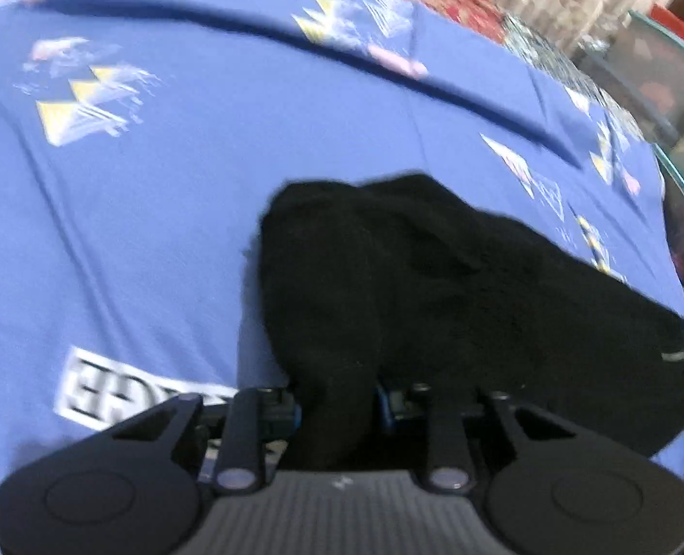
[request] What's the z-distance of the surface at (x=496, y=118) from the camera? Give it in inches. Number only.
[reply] 18.6
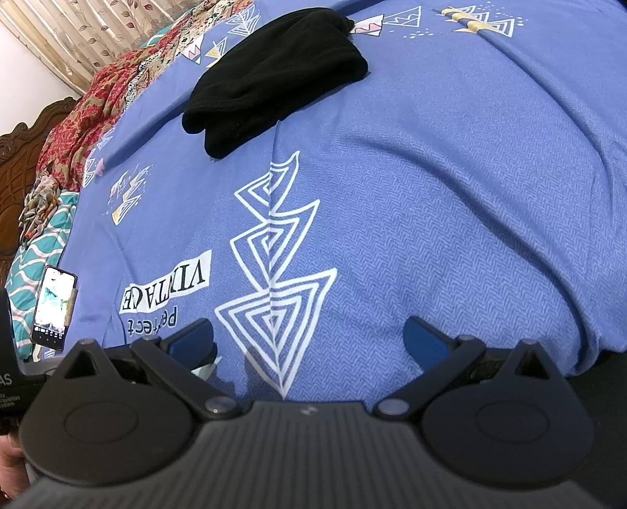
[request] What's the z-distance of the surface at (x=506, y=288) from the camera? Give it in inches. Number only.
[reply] 4.6
